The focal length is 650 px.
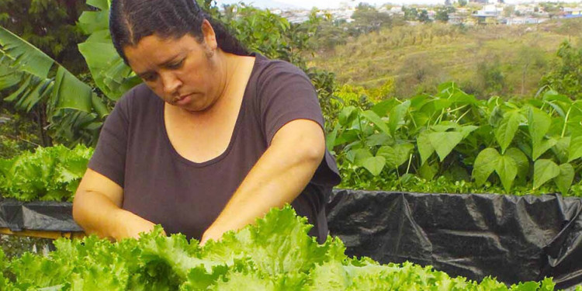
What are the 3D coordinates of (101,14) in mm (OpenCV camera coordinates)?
(-1470, -1016, 5043)

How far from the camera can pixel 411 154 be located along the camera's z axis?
3957 millimetres

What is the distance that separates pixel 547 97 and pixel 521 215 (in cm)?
94

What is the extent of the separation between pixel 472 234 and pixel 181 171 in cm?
236

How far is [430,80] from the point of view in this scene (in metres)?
14.4

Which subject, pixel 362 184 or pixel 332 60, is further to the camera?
pixel 332 60

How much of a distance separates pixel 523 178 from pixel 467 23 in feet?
51.5

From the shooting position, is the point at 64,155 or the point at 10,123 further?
the point at 10,123

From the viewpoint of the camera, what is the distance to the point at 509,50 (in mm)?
16078

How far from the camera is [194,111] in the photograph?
5.81 ft

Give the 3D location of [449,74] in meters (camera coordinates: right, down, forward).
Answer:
(3.72, -1.65, 15.25)

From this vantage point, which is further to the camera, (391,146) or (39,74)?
(39,74)

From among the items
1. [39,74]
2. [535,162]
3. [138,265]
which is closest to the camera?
[138,265]

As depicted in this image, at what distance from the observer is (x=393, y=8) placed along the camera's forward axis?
20672 millimetres

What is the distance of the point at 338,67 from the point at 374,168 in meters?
11.9

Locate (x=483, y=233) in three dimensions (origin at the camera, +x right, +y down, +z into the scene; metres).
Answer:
(1.07, 0.49, 3.63)

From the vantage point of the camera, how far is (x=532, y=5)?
21172 millimetres

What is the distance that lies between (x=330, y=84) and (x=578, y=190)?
279 cm

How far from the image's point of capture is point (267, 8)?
21.0 ft

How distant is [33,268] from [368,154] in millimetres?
2950

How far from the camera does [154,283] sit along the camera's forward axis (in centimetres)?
110

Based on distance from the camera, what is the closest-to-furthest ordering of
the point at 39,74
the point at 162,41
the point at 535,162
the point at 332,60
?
1. the point at 162,41
2. the point at 535,162
3. the point at 39,74
4. the point at 332,60

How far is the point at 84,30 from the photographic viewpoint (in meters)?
5.22
